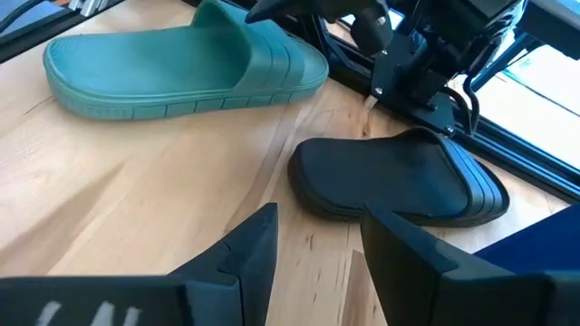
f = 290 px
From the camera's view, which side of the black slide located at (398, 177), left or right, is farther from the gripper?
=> right
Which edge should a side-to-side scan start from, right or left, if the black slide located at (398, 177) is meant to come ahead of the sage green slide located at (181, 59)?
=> right
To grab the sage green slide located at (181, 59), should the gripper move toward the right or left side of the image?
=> left
